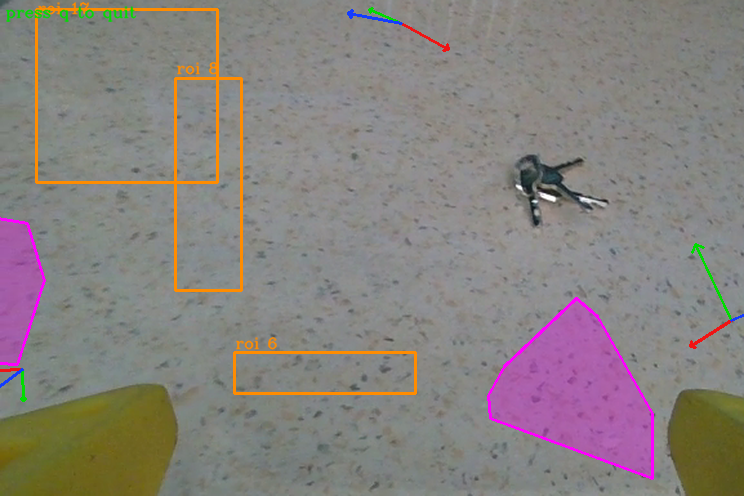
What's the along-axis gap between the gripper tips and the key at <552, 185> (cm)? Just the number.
14.9
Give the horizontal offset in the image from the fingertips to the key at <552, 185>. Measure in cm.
right 6.0
